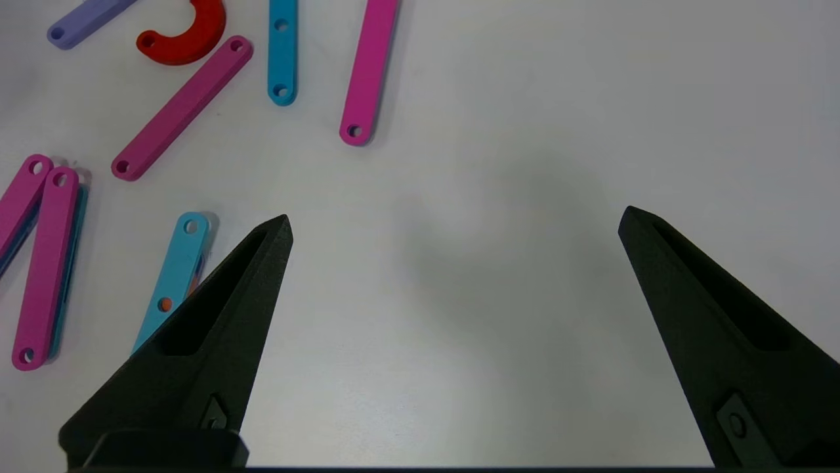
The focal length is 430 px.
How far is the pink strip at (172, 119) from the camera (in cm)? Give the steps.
Actual span ≈ 12.7 cm
Edge pixels: (118, 177), (247, 40)
Span in the image = sqrt((247 - 118)^2 + (177 - 40)^2) = 188 px
Depth = focal length * actual span / span in the image = 430 * 12.7 / 188 = 29.0 cm
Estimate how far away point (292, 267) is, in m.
0.272
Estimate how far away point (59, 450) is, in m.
0.257
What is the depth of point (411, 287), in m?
0.265
